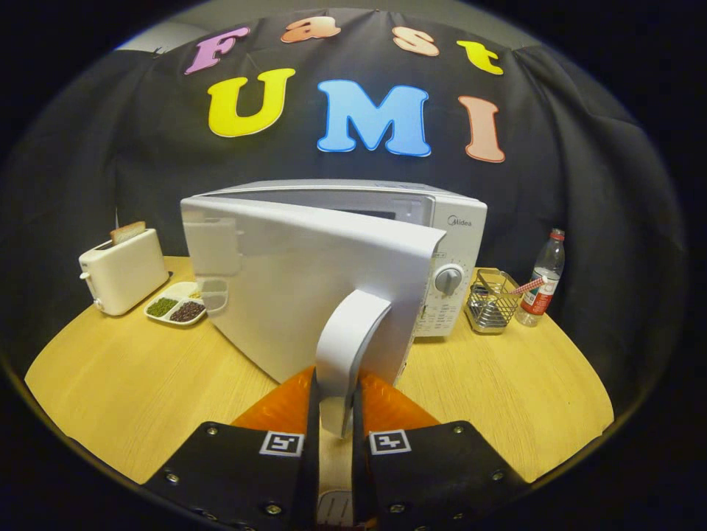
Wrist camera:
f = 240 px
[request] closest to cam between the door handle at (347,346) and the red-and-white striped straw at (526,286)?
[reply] the door handle
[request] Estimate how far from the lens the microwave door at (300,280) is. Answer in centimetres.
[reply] 14.4 centimeters, roughly.
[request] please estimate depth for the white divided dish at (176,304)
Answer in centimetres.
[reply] It's roughly 40.4 centimeters from the lens.
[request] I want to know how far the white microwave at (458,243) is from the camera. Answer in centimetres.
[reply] Roughly 27.2 centimeters from the viewpoint.
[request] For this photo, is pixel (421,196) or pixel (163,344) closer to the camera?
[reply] Going with pixel (421,196).
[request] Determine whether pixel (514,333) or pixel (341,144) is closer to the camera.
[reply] Going with pixel (514,333).
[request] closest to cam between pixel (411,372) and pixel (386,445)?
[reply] Pixel (386,445) is closer to the camera.
